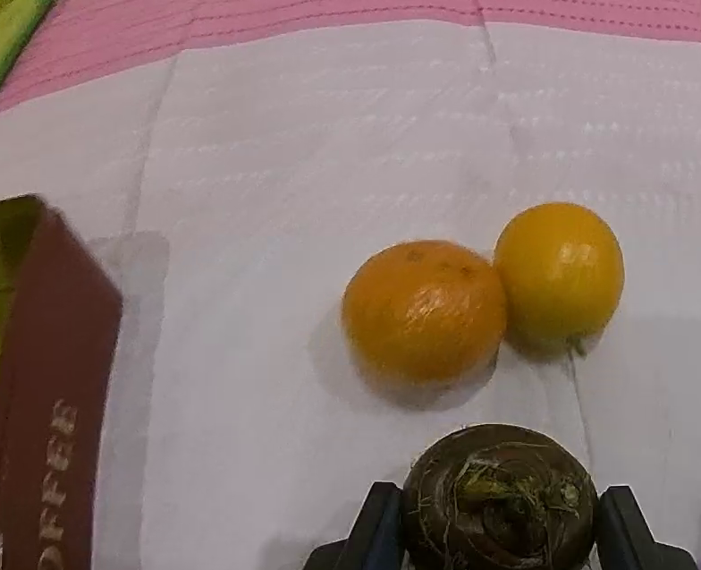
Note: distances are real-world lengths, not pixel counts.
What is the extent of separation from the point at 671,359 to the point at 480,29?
182 mm

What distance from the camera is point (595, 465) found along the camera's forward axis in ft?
0.427

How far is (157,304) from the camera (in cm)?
17.9

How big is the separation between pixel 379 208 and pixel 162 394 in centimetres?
9.3

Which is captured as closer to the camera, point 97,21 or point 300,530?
point 300,530

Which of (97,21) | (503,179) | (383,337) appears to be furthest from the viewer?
(97,21)

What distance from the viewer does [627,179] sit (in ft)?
0.597

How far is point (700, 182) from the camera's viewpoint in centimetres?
17.8

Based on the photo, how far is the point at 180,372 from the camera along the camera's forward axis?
16.4 centimetres

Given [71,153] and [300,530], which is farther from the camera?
[71,153]

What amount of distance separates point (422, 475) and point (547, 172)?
0.128 meters

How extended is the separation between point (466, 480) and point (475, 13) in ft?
0.777

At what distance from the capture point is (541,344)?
0.152 metres

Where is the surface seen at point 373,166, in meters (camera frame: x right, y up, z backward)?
(0.007, 0.043, -0.198)

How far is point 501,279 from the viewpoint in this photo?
139 mm

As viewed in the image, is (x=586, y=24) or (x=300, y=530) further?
(x=586, y=24)

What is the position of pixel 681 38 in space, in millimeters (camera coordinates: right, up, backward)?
(164, 139, -232)

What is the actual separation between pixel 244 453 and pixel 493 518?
0.079 meters

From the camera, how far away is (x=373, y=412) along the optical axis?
14.8 centimetres

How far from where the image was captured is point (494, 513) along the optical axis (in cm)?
9.3

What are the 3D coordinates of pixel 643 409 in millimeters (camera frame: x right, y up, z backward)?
(82, -35, -136)

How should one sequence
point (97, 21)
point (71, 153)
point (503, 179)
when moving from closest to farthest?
point (503, 179) → point (71, 153) → point (97, 21)

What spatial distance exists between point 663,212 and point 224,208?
15.8 centimetres
